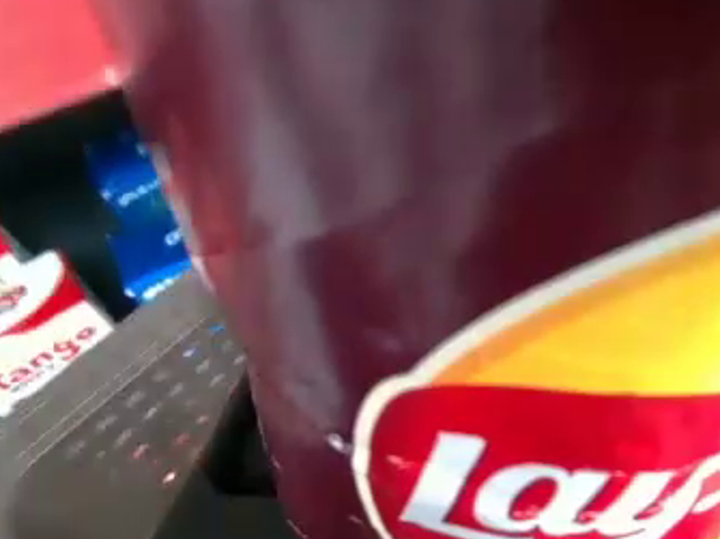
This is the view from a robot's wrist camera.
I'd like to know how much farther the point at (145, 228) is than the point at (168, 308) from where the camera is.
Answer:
281 mm behind.
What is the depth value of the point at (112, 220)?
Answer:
Roughly 548 mm.
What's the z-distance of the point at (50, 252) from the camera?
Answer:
Close to 518 mm.
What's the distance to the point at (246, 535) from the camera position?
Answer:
The depth is 80 mm.
